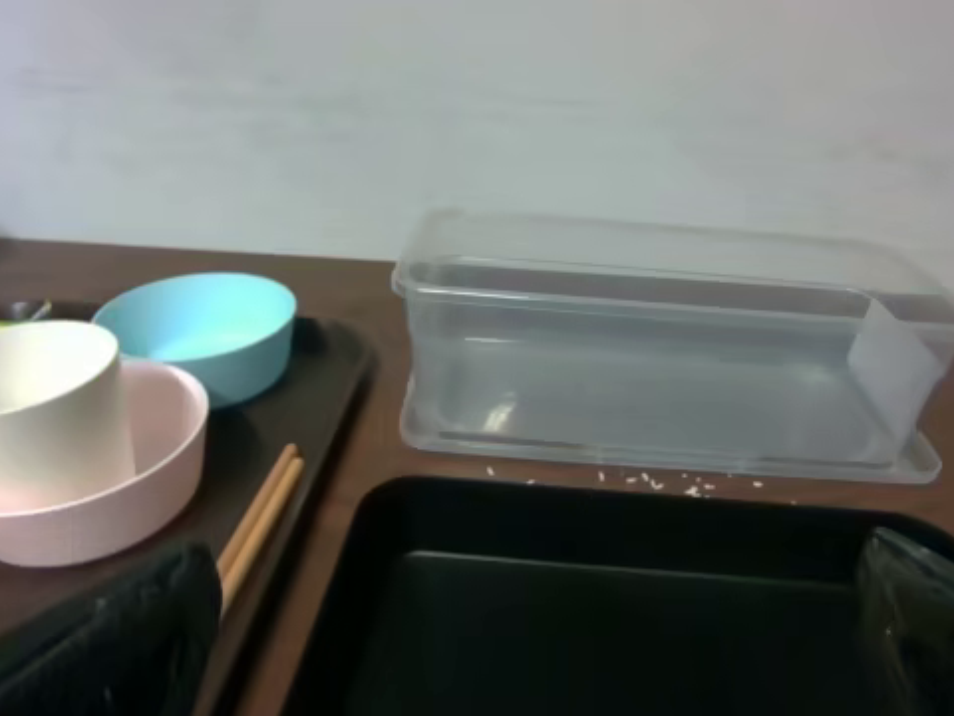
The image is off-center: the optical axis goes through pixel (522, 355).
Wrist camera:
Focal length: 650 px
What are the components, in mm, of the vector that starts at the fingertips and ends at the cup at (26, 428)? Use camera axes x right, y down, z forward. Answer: (-196, -6, 158)
